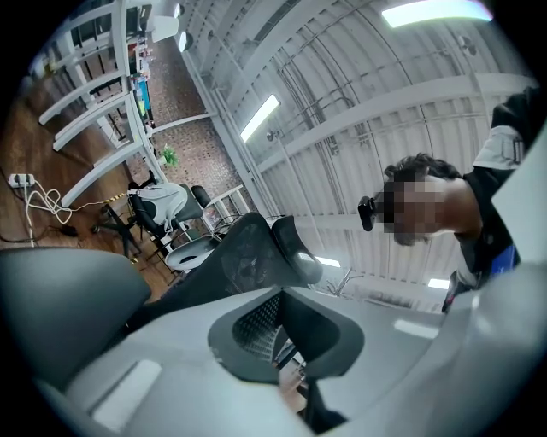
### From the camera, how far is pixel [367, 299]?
9.1 feet

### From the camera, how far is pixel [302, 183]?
8.8 feet

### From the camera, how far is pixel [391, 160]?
4.3 feet

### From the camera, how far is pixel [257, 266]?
1.4 feet

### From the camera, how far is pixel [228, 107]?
8.4 feet

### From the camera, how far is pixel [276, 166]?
9.5 feet

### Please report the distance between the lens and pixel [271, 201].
10.3 feet

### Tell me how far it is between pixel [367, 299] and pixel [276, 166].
13.9 feet

